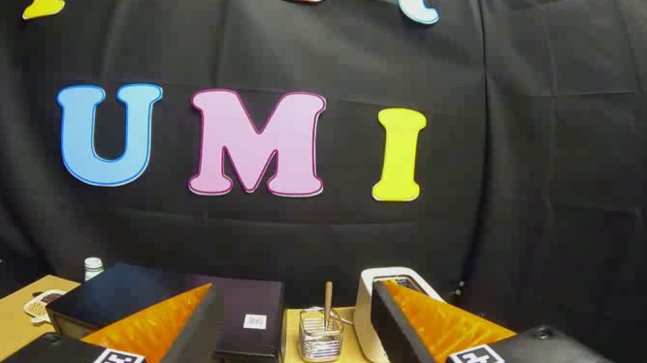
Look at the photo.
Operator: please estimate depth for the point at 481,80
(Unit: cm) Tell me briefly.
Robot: About 99.0 centimetres from the camera.
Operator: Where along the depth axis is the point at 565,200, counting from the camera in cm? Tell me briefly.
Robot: Roughly 77.9 centimetres from the viewpoint.
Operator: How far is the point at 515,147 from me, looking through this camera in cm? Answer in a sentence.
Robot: The depth is 93.4 centimetres.
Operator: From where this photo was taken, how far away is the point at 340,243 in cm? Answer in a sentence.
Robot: It's roughly 91.5 centimetres from the lens.
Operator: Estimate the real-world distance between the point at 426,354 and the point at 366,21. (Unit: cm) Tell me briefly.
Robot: 102.7 centimetres or so.
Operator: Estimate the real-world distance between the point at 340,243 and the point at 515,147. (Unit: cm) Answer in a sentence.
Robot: It comes to 68.3 centimetres.
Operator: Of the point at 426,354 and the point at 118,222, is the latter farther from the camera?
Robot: yes
